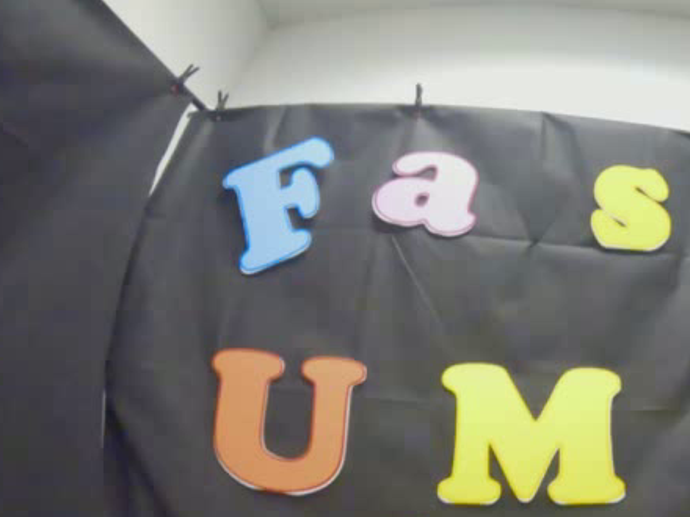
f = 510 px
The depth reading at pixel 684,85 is 64.9in.
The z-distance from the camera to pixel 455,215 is 42.7in.
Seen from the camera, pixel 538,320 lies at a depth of 36.9in.
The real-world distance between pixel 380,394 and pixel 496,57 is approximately 69.4in.
